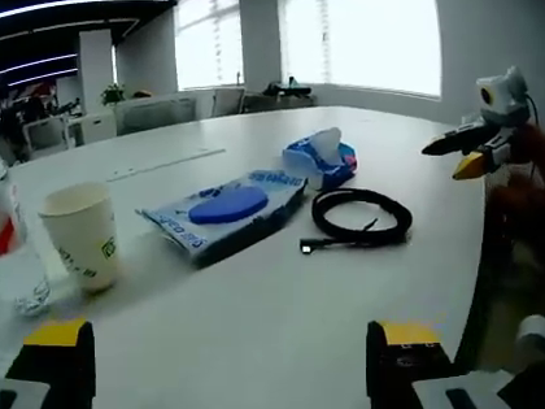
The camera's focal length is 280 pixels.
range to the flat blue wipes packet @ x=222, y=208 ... 321 millimetres
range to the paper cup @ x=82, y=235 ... 176 millimetres
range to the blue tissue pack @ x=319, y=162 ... 436 millimetres
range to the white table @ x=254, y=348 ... 165 millimetres
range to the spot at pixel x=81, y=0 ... 2331 millimetres
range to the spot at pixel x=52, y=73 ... 3688 millimetres
